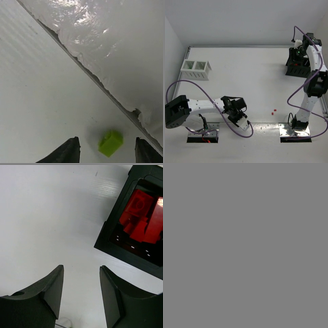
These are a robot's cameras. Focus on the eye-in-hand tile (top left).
Prompt: In this picture, how far from the camera is the yellow-green lego at (110, 142)? Round it.
Response: The yellow-green lego at (110, 142) appears at a camera distance of 16 centimeters.

